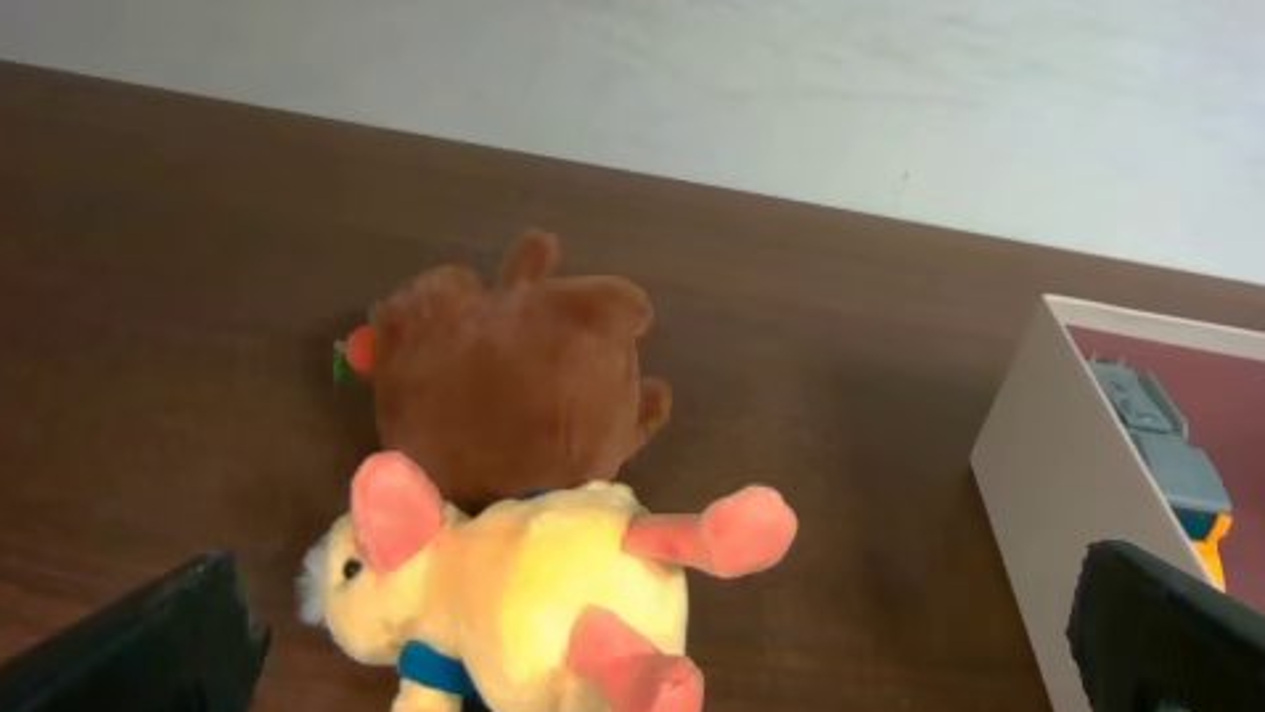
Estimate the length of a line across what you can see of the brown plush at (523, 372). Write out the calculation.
True span ≈ 10.3 cm
Opposite edges: (378, 430), (649, 323)
Span in pixels = √((649 − 378)² + (430 − 323)²) = 291 px
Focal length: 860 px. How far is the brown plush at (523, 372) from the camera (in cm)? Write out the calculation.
Depth = focal length × true span ÷ span in pixels = 860 × 10.3 ÷ 291 = 30.4 cm
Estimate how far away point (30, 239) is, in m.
0.430
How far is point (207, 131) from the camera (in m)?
0.571
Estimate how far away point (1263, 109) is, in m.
0.577
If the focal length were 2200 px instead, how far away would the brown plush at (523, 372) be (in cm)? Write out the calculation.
Depth = focal length × true span ÷ span in pixels = 2200 × 10.3 ÷ 291 = 77.9 cm
